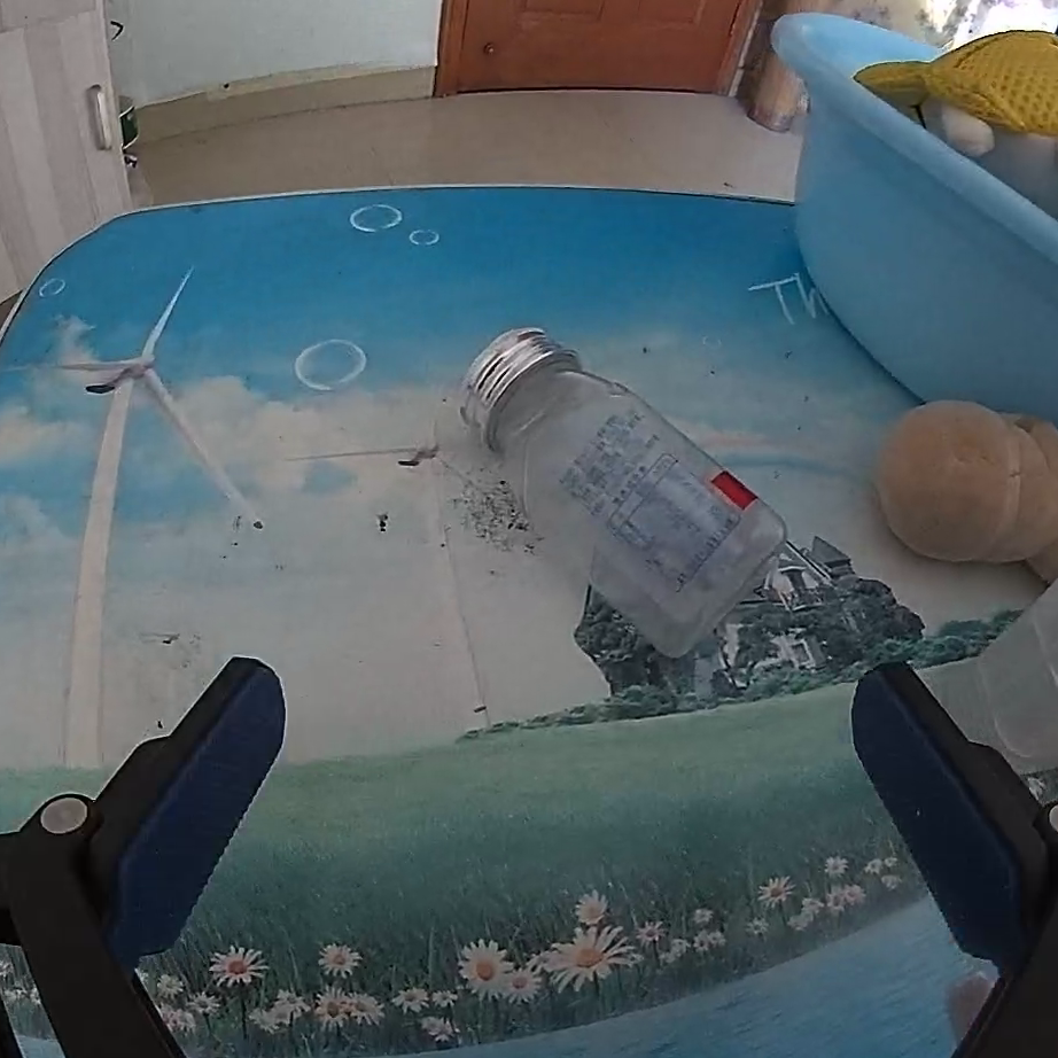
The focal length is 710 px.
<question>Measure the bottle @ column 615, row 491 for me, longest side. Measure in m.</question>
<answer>0.082 m</answer>
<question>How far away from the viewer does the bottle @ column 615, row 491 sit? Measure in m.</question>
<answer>0.146 m</answer>
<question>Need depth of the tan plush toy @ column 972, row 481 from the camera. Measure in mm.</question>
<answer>157 mm</answer>
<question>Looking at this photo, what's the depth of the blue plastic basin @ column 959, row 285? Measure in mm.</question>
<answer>180 mm</answer>
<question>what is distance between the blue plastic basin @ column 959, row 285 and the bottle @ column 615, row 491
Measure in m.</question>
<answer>0.125 m</answer>
